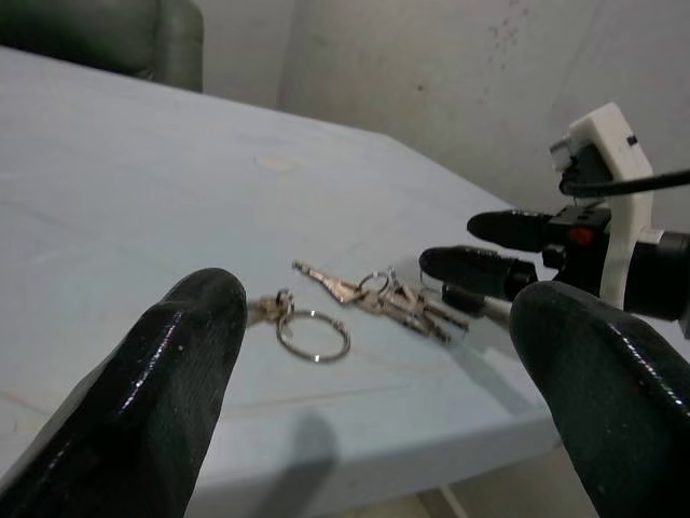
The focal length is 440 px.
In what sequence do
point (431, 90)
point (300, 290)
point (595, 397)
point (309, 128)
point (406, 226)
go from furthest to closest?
point (431, 90) → point (309, 128) → point (406, 226) → point (300, 290) → point (595, 397)

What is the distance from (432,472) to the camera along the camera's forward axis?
202 mm

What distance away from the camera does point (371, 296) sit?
11.67 inches

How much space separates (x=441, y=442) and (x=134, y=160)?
35.6 centimetres

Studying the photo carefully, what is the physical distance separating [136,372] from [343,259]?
0.913 ft

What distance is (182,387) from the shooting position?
0.219ft

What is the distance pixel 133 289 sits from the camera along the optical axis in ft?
0.76

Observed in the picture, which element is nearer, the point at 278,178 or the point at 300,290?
the point at 300,290

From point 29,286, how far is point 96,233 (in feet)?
0.21

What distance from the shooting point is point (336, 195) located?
1.563 feet

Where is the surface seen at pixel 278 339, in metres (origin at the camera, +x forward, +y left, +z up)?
(0.232, 0.039, -0.044)

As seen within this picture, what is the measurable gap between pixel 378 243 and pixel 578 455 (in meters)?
0.32

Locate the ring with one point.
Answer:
(312, 335)

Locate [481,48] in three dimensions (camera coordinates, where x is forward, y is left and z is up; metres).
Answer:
(0.906, -0.274, 0.441)

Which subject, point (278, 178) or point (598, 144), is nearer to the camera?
point (598, 144)

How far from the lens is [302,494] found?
17.2cm

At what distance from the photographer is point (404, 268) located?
0.35 meters

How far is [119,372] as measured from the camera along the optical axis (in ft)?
0.20
